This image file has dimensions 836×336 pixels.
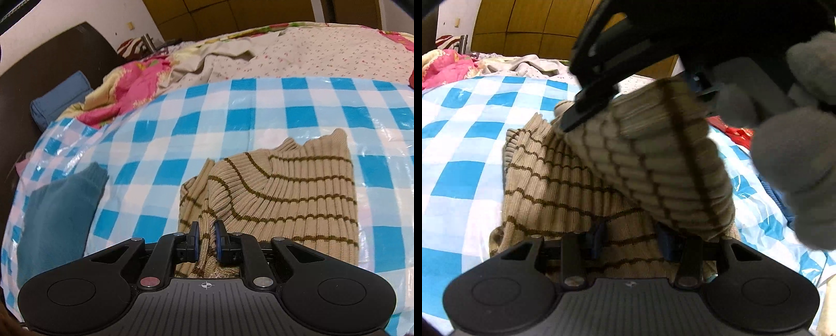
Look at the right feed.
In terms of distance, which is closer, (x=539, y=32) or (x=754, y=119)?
(x=754, y=119)

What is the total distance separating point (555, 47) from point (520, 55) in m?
0.386

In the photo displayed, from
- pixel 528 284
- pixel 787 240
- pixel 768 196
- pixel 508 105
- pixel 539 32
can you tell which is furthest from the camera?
pixel 539 32

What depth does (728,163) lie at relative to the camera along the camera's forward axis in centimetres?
38.5

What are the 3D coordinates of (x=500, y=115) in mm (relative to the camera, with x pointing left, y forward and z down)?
(219, 257, -107)

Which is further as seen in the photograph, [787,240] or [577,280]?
[787,240]

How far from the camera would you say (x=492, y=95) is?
11.30 inches

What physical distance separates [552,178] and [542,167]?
1.6 centimetres

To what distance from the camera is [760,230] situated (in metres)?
0.257

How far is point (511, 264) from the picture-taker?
6.1 cm

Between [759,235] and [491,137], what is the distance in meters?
0.425

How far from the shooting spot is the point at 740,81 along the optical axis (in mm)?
62

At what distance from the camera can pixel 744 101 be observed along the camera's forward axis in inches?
2.44

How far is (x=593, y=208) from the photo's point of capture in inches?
6.21

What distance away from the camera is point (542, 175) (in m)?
0.164

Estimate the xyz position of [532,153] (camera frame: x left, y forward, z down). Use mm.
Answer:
(97, 173, -25)

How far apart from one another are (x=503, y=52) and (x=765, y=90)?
2.307 metres

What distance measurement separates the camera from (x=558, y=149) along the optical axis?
196 millimetres

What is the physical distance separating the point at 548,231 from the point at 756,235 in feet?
0.942

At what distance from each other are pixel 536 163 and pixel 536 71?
1.774 feet

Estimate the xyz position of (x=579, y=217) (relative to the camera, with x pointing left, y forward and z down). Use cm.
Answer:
(4.1, 15.0, 3.1)

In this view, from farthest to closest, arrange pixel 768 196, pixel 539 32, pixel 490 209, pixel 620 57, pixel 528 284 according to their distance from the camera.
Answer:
1. pixel 539 32
2. pixel 768 196
3. pixel 490 209
4. pixel 620 57
5. pixel 528 284

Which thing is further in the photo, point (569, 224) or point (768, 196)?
point (768, 196)
